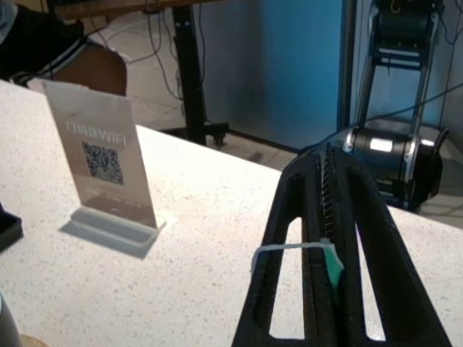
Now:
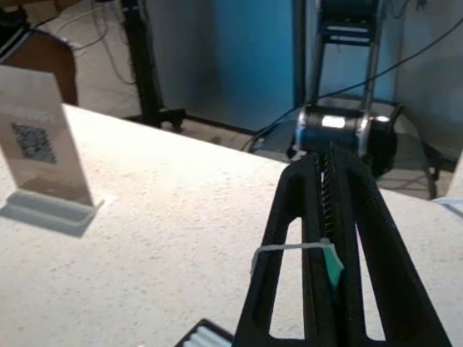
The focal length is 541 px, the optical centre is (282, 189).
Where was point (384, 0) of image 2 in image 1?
[438, 25]
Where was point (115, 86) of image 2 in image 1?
[160, 98]
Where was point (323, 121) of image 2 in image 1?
[371, 144]
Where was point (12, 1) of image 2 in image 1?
[72, 14]
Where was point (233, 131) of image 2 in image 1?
[275, 148]
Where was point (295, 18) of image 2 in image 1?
[344, 39]
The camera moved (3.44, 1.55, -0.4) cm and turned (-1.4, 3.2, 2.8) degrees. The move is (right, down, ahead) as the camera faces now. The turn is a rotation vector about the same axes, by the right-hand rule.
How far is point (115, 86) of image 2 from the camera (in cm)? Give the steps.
Match in image 1: (160, 98)
Lens distortion: small
With the camera's turn undone = (160, 98) rotated by (1.4, -3.2, -2.8) degrees = (122, 90)
Disparity in x = 122 - 115 = 7 px, too small to triangulate
Depth ≈ 239.5 cm
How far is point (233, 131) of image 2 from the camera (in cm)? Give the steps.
Match in image 1: (275, 148)
Lens distortion: small
With the camera's turn undone = (275, 148) rotated by (1.4, -3.2, -2.8) degrees = (242, 136)
Disparity in x = 242 - 233 = 9 px, too small to triangulate
Depth ≈ 201.1 cm
